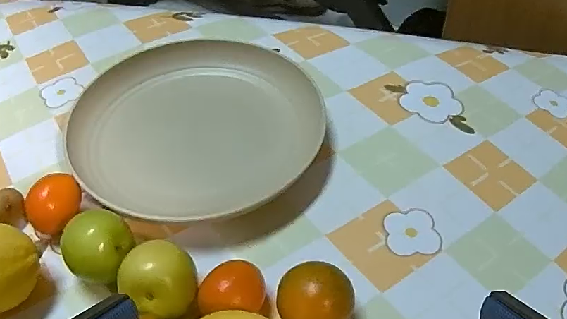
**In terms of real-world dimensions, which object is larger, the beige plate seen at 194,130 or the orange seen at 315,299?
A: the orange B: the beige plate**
B: the beige plate

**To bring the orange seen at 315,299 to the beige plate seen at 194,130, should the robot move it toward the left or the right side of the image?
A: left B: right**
A: left

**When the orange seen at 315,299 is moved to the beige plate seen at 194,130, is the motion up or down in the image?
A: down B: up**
B: up

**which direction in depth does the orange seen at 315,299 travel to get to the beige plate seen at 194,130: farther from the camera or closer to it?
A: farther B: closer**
A: farther

